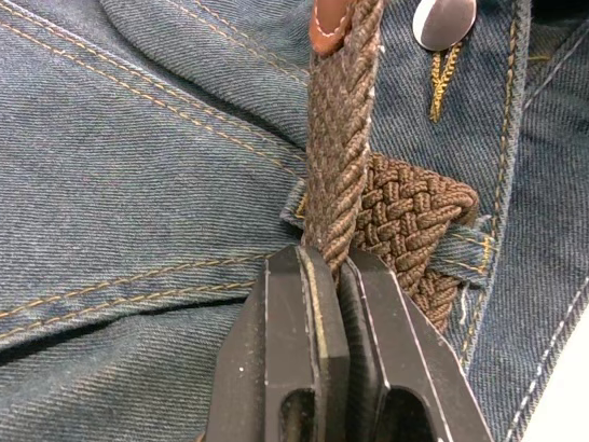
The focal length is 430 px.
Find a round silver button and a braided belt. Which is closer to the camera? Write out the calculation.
Round silver button: at (446, 18), depth ~ 10.8 cm
Braided belt: at (341, 140), depth ~ 7.8 cm
Compare the depths: 7.8 < 10.8
Closer: braided belt
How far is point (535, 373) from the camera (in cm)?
9.4
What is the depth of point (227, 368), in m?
0.061
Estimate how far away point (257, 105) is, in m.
0.114
